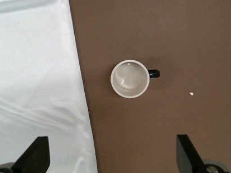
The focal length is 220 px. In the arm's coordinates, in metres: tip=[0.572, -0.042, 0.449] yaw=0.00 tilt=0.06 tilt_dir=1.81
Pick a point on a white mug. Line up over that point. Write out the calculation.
White mug: at (130, 79)
Spot straight below the gripper: (124, 72)
Offset right in the image ≈ 0.016 m
Offset up in the image ≈ -0.022 m
Image right, in the arm's axes = (cos(yaw), sin(yaw)) = (cos(0.00), sin(0.00)) = (1.000, 0.000)
Image up, in the arm's axes = (-sin(yaw), cos(yaw)) = (0.000, 1.000)
Move = offset right × image right + offset up × image up = 0.016 × (1.000, 0.000) + (-0.022) × (0.000, 1.000) = (0.016, -0.022) m
Goal = tip + move = (0.572, -0.042) + (0.016, -0.022) = (0.588, -0.064) m
Distance to move = √(0.016² + (-0.022)²) = 0.027 m
Lined up to begin with (within 0.02 m)? 0.027 ≥ 0.02, so no
